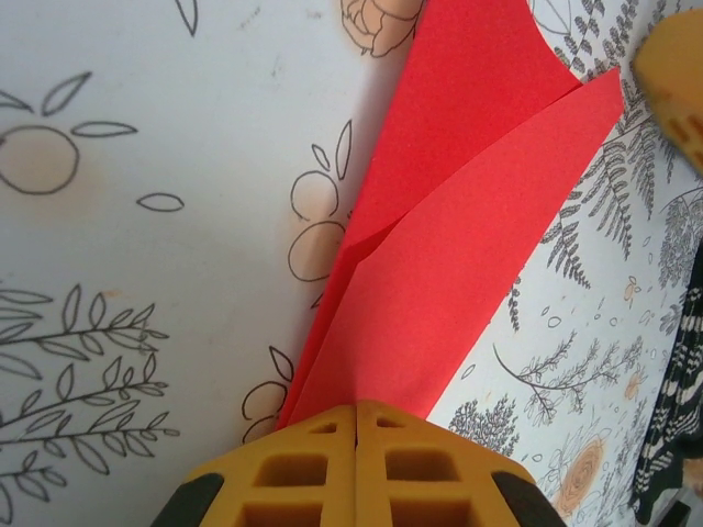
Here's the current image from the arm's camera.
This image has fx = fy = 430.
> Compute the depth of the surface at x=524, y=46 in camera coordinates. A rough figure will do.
9 cm.
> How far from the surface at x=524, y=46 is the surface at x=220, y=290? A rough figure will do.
8 cm.
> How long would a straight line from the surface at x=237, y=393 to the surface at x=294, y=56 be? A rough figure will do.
6 cm.
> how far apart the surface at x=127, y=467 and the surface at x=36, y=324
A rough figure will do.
3 cm.
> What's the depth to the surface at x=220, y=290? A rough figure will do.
7 cm.
